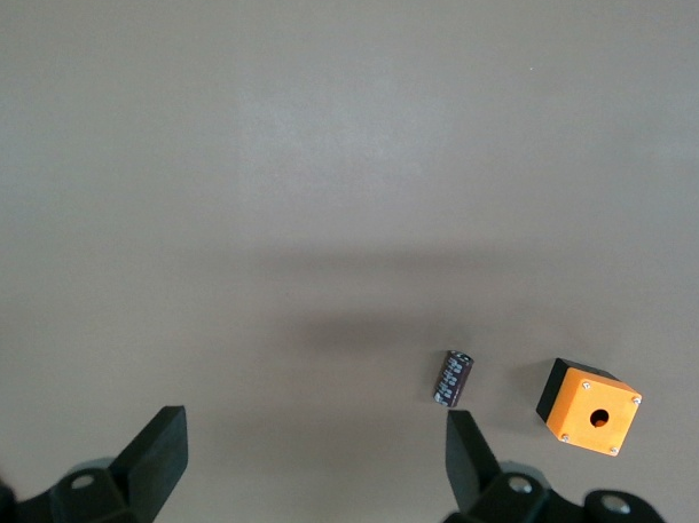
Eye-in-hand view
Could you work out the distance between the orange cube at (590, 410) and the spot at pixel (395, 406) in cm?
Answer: 22.0 cm
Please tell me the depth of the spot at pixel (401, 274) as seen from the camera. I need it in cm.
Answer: 52.5 cm
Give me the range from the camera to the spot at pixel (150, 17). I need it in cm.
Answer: 48.0 cm
